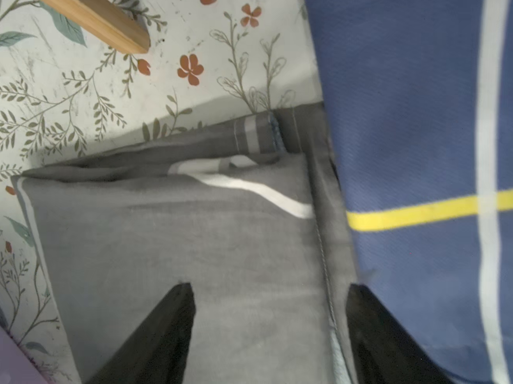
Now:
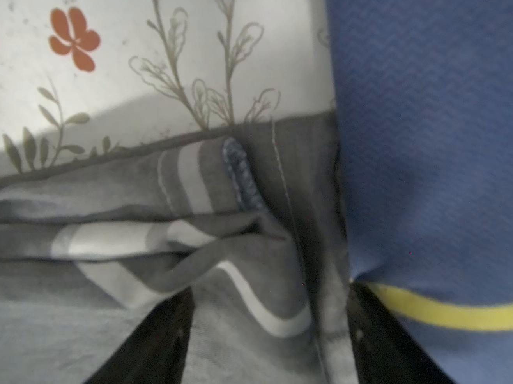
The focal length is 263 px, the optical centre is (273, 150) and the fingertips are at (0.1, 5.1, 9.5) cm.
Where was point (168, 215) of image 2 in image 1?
[234, 152]
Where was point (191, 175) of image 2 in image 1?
[251, 130]
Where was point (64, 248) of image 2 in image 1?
[175, 170]
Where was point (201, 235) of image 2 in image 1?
[250, 161]
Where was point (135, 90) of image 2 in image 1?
[218, 94]
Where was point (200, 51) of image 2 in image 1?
[254, 72]
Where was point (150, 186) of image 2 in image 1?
[229, 135]
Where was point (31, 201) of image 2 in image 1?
[163, 147]
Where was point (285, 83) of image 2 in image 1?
[297, 87]
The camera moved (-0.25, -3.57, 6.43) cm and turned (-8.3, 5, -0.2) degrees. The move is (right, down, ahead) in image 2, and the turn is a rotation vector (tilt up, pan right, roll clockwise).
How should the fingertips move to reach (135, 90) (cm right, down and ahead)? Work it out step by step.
In image 1: (218, 94)
Lens distortion: small
With the camera's turn undone = (218, 94) rotated by (8.3, -5, 0.2) degrees = (191, 51)
Parallax in x = 191 - 135 = 56 px
Pixels from centre = 191 - 273 = -82 px
Depth = (focal length · move right - pixels from centre · move ahead) / parallax = (263 · (-0.25) - (-82) · 6.43) / 56 = (-65.75 - (-527.26)) / 56 = 461.51 / 56 = 8.2 cm
Right of the camera = (x - centre x) · depth / focal length = (135 - 273) · 8.2 / 263 = -4.3 cm
Down from the camera = (y - centre y) · depth / focal length = (90 - 150) · 8.2 / 263 = -1.9 cm
Offset = (right, down, depth) - fingertips = (-4.3, -1.9, 8.2) - (0.1, 5.1, 9.5) = (-4.4, -7.0, -1.3) cm
Would the fingertips close on that exact spot? no
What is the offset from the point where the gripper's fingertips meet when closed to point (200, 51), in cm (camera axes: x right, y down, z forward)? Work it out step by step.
In image 1: (254, 72)
Lens distortion: small
With the camera's turn undone = (254, 72) rotated by (8.3, -5, 0.2) degrees = (229, 27)
Parallax in x = 229 - 200 = 29 px
Pixels from centre = 229 - 273 = -44 px
Depth = (focal length · move right - pixels from centre · move ahead) / parallax = (263 · (-0.25) - (-44) · 6.43) / 29 = (-65.75 - (-282.92)) / 29 = 217.17 / 29 = 7.5 cm
Right of the camera ≈ -2.1 cm
Down from the camera ≈ -2.6 cm
Offset = (right, down, depth) - fingertips = (-2.1, -2.6, 7.5) - (0.1, 5.1, 9.5) = (-2.2, -7.7, -2.0) cm
Would the fingertips close on that exact spot? no
